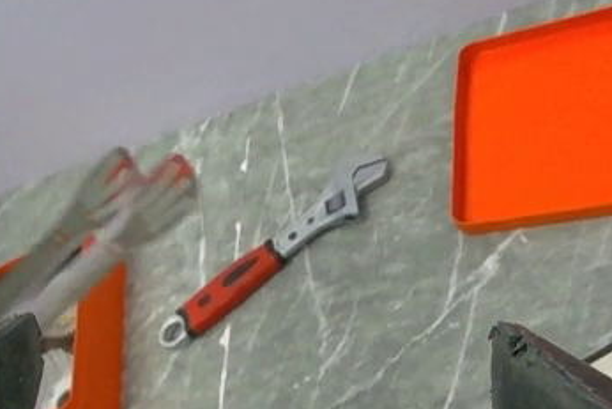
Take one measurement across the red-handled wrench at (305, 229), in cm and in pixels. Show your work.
Actual size ~ 24.6 cm
Edges: (176, 346), (384, 160)
Apparent size = sqrt((384 - 176)**2 + (346 - 160)**2) = 279 px
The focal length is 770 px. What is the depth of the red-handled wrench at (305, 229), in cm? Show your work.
Depth = focal length * actual size / apparent size = 770 * 24.6 / 279 = 67.9 cm
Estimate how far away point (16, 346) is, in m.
0.137
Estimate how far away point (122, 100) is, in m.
0.843
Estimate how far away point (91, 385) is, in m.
0.658
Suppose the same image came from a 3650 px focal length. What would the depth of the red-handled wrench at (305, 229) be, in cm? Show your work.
Depth = focal length * actual size / apparent size = 3650 * 24.6 / 279 = 321.8 cm
